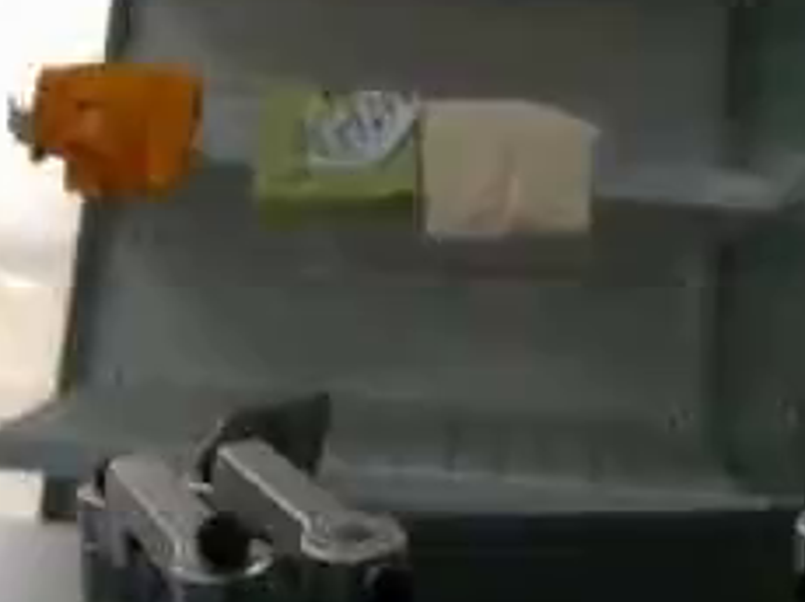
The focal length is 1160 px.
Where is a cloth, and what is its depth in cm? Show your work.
Pixel: (505, 148)
Opposite edges: (425, 171), (589, 171)
Size in the image = 589 - 425 = 164 px
Real size ~ 18.6 cm
Depth = focal length * real size / size in the image = 1160 * 18.6 / 164 = 131.6 cm
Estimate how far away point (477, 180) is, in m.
1.310
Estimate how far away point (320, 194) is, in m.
1.289
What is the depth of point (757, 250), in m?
1.498
